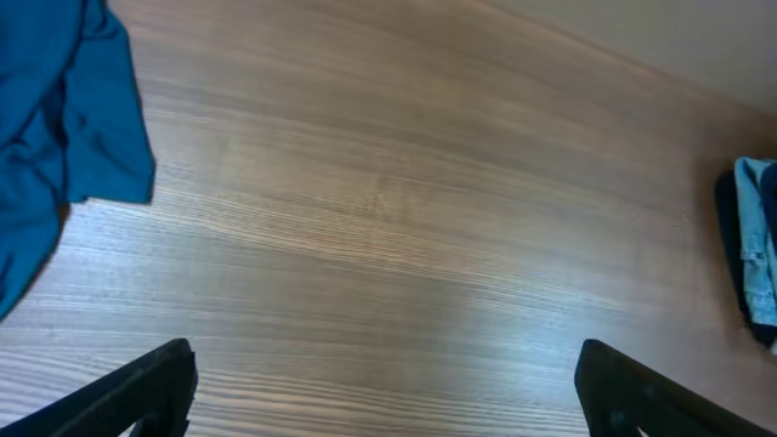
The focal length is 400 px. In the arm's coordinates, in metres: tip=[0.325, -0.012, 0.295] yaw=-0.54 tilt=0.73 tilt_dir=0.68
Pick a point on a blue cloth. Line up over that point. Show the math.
Blue cloth: at (74, 141)
Where the gripper would land: (295, 320)
Gap right in the image ≈ -0.201 m
Gap up in the image ≈ 0.153 m
Image right, in the arm's axes = (cos(yaw), sin(yaw)) = (cos(-0.54), sin(-0.54)) = (0.858, -0.514)
Image up, in the arm's axes = (-sin(yaw), cos(yaw)) = (0.514, 0.858)
Move = gap right × image right + gap up × image up = -0.201 × (0.858, -0.514) + 0.153 × (0.514, 0.858) = (-0.094, 0.235) m
Goal = tip + move = (0.325, -0.012) + (-0.094, 0.235) = (0.231, 0.223) m
Distance to move = √((-0.094)² + 0.235²) = 0.253 m
Lined up before moving (within 0.02 m)? 0.253 ≥ 0.02, so no
